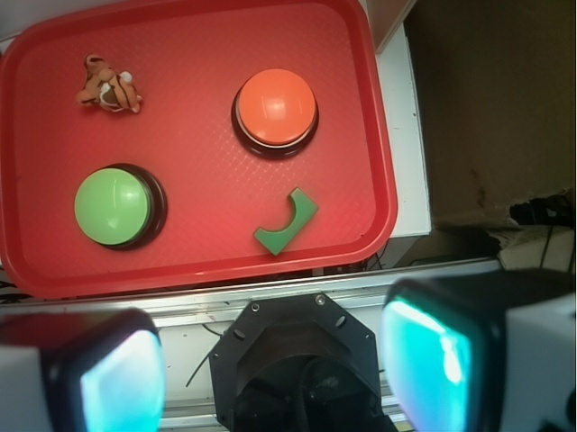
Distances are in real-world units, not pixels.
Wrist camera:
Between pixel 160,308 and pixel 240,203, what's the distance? 13.9 cm
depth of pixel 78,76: 31.5 cm
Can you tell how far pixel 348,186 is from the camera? 32.3 cm
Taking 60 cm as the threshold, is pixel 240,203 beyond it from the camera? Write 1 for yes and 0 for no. 0
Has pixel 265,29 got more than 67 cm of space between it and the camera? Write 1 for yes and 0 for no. 0
